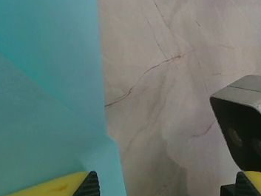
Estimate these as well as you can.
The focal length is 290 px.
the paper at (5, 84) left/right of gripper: Left.
